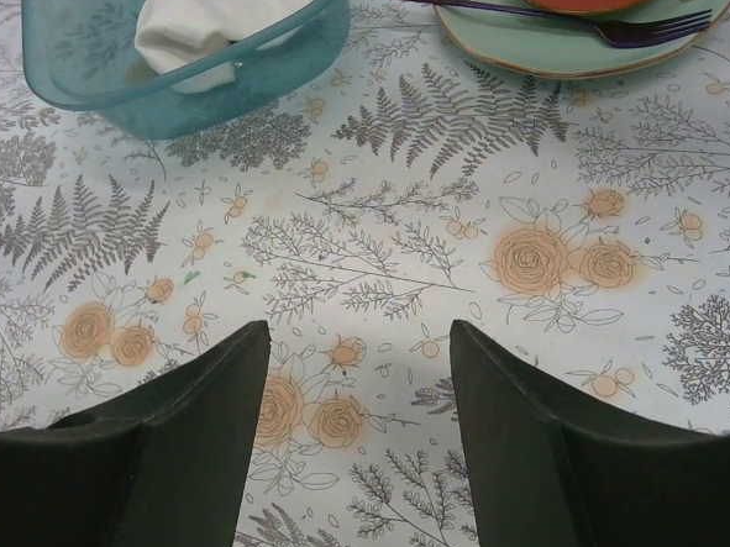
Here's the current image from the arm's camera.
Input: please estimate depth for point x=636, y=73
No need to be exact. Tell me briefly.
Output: The estimated depth of point x=636, y=73 from the camera is 12 inches.
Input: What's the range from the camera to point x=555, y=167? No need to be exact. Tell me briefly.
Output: The camera sees point x=555, y=167 at a depth of 12 inches.
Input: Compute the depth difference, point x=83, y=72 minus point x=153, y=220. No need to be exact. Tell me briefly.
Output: Compared with point x=153, y=220, point x=83, y=72 is farther from the lens by 4 inches.
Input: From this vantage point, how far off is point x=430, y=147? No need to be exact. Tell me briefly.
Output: Measured from the camera, point x=430, y=147 is 13 inches away.
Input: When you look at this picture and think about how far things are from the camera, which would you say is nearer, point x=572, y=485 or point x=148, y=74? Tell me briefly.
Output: Comparing how far point x=572, y=485 and point x=148, y=74 are from the camera, the nearer is point x=572, y=485.
